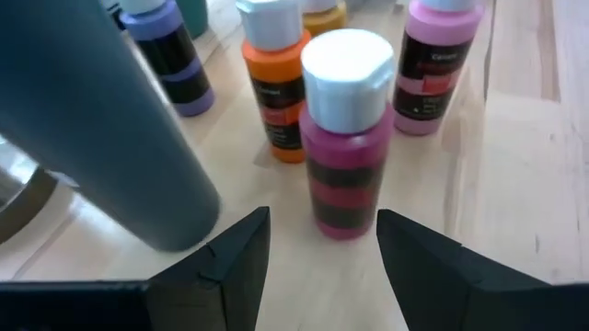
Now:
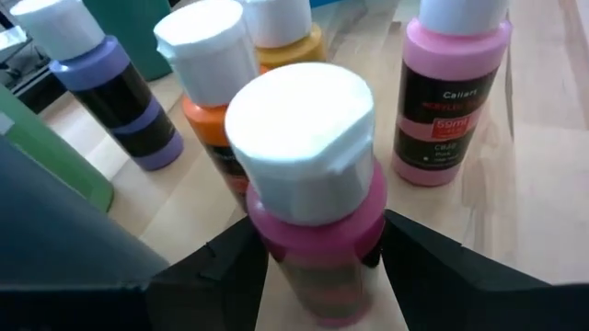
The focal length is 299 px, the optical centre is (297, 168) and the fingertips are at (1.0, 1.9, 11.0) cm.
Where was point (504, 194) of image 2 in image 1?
[473, 143]
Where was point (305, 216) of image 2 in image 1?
[341, 125]
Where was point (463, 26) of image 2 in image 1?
[448, 4]
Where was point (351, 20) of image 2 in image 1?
[361, 0]
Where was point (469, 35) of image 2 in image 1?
[452, 11]
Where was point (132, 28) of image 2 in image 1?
out of view
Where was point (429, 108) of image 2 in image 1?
[421, 67]
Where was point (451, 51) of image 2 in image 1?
[439, 22]
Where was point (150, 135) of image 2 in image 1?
[190, 86]
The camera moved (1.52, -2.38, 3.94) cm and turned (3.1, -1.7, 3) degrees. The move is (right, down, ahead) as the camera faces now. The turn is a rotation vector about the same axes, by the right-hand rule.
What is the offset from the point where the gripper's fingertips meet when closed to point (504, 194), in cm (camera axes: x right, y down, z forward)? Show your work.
Same point in image 1: (473, 143)
Lens distortion: small
Corrected for the turn = (473, 143) rotated by (-3.1, 1.7, -3) degrees = (483, 149)
Disparity in y = 149 - 194 = -45 px
Pixels from centre = 149 - 168 = -19 px
Depth = (focal length * move down - pixels from centre * move ahead) / disparity = (299 * (-2.38) - (-19) * 3.94) / (-45) = (-711.62 - (-74.86)) / (-45) = -636.76 / (-45) = 14.2 cm
Right of the camera: about 10.0 cm
Down from the camera: about 1.3 cm
From the fingertips = (right, down, depth) - fingertips = (10.0, 1.3, 14.2) - (1.0, 1.9, 11.0) = (9.0, -0.6, 3.2) cm
Between the fingers? no
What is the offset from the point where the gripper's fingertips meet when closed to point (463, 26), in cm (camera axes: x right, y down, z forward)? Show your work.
Same point in image 1: (448, 4)
Lens distortion: small, but the shift is too small to rely on once the turn is undone
Estimated depth: about 9.0 cm
Right of the camera = (x - centre x) * depth / focal length = (463 - 297) * 9.0 / 299 = 5.0 cm
Down from the camera = (y - centre y) * depth / focal length = (26 - 168) * 9.0 / 299 = -4.3 cm
From the fingertips = (right, down, depth) - fingertips = (5.0, -4.3, 9.0) - (1.0, 1.9, 11.0) = (4.0, -6.2, -2.0) cm
Between the fingers? no
